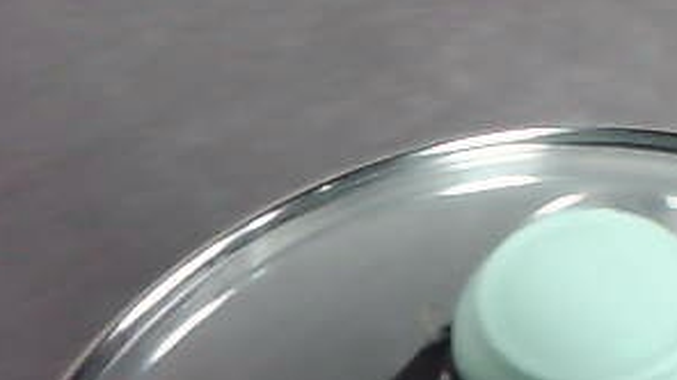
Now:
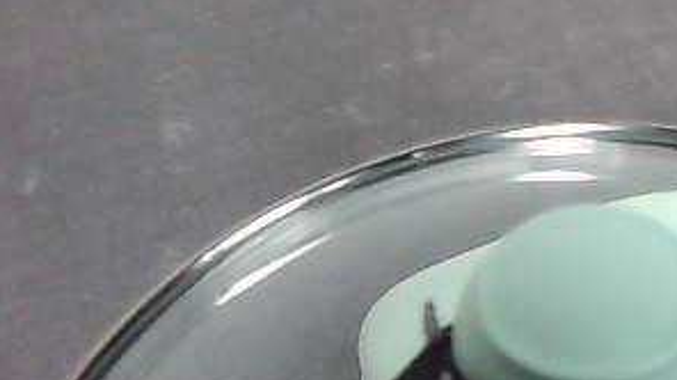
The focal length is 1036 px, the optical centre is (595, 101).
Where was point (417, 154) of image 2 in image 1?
moved
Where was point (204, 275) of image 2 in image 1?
moved
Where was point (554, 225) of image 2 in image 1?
moved
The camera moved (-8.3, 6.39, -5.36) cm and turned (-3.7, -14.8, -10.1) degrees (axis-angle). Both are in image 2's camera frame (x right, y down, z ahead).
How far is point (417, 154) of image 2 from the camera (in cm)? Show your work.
Match in image 1: it moved, so can't triangulate
Depth by eye ≈ 18.0 cm
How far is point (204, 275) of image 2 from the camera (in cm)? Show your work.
Match in image 1: it moved, so can't triangulate
Depth by eye ≈ 16.2 cm
